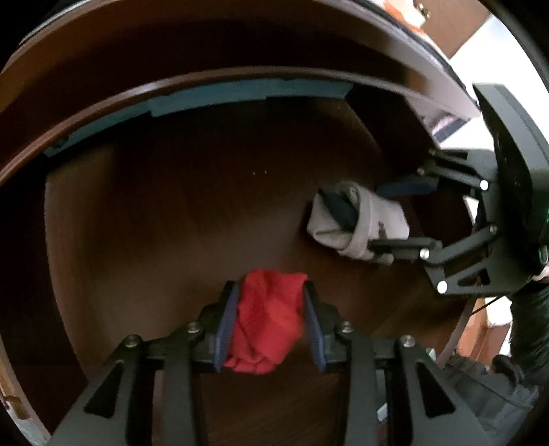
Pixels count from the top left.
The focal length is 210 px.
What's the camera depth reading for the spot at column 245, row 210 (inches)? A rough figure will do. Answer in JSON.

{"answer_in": 7}

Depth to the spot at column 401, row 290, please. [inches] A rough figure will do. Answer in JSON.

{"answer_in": 7}

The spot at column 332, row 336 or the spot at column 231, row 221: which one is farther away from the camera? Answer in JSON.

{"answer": "spot at column 231, row 221"}

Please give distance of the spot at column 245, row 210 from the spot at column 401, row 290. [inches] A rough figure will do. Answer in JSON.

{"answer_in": 7}

